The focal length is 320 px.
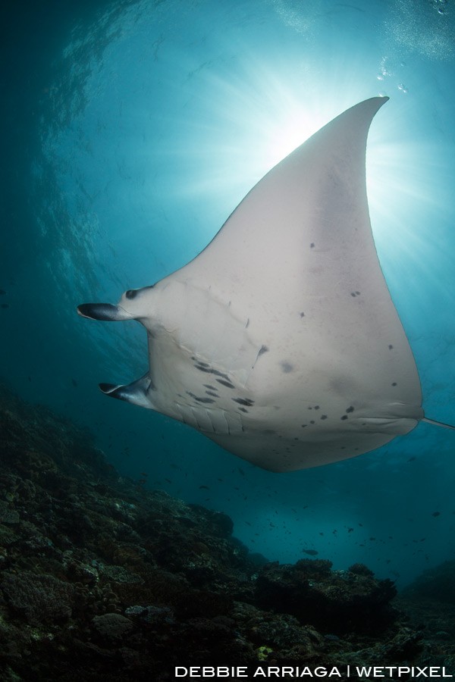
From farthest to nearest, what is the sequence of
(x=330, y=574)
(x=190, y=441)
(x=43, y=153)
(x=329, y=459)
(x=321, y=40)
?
1. (x=190, y=441)
2. (x=43, y=153)
3. (x=321, y=40)
4. (x=330, y=574)
5. (x=329, y=459)

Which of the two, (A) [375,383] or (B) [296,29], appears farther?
(B) [296,29]

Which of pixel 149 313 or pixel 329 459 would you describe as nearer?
pixel 149 313

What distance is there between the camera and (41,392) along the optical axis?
3788 centimetres

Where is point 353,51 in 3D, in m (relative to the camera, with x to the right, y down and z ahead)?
(2.70, -6.20, 6.94)

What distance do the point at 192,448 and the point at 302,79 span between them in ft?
82.5

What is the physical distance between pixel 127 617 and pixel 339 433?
2.30 meters

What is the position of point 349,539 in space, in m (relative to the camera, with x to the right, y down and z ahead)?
(15.89, 25.89, 42.28)

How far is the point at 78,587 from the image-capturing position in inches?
111

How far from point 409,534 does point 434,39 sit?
39.0 meters

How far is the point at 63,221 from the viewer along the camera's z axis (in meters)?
14.9

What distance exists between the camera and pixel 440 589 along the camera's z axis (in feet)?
44.3

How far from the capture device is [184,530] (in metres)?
7.97

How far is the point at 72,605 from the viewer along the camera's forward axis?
2533 mm

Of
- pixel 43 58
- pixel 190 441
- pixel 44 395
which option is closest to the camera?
pixel 43 58

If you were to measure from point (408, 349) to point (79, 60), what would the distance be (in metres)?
13.0

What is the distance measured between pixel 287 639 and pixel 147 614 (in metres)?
1.14

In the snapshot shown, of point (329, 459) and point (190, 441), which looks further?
point (190, 441)

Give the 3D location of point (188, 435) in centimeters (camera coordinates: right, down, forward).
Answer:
(-303, 732, 2509)

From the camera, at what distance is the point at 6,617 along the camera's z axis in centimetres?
220

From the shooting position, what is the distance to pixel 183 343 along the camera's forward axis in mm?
2508

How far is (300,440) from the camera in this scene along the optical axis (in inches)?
126

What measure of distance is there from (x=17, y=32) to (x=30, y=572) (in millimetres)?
14423
